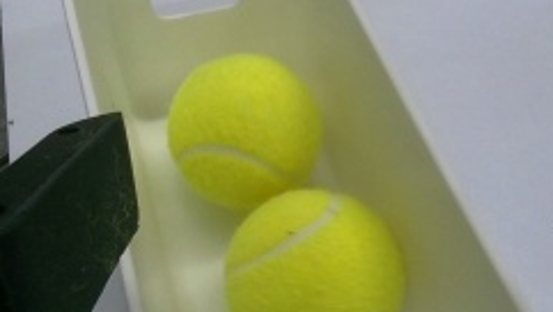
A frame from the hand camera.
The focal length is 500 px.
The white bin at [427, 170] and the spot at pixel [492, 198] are 11.0 centimetres apart.
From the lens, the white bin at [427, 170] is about 14.9 centimetres away.
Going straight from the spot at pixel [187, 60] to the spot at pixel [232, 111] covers 6.8 centimetres.
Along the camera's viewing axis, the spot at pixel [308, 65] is 23.3 centimetres out.
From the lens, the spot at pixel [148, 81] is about 25.0 centimetres away.
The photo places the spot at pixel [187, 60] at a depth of 24.7 centimetres.
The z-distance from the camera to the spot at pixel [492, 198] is 23.9 centimetres.
